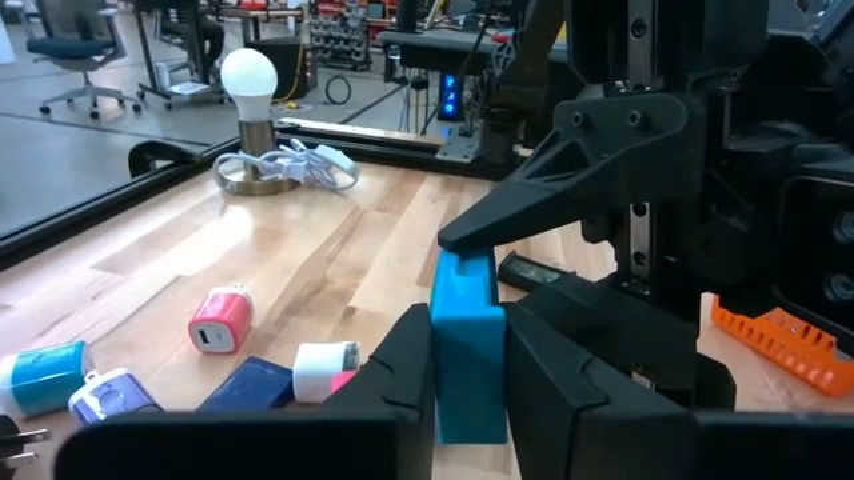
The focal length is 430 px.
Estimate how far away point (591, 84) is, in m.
0.158
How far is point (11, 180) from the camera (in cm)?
232.4
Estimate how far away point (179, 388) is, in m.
0.252
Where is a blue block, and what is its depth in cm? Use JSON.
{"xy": [467, 315], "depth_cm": 8.8}
